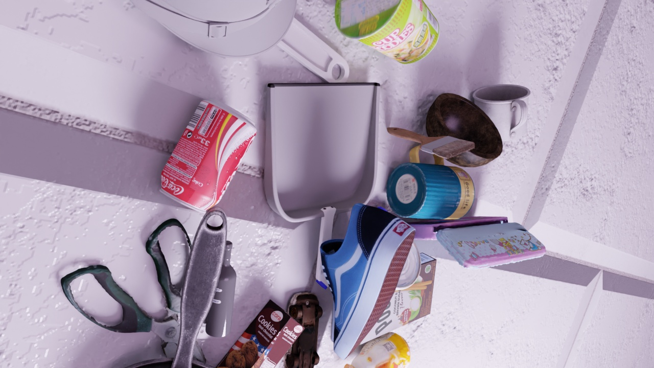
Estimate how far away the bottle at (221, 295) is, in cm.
54.8
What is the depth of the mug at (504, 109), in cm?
72.9
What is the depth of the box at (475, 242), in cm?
73.0
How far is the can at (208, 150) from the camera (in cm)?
47.7
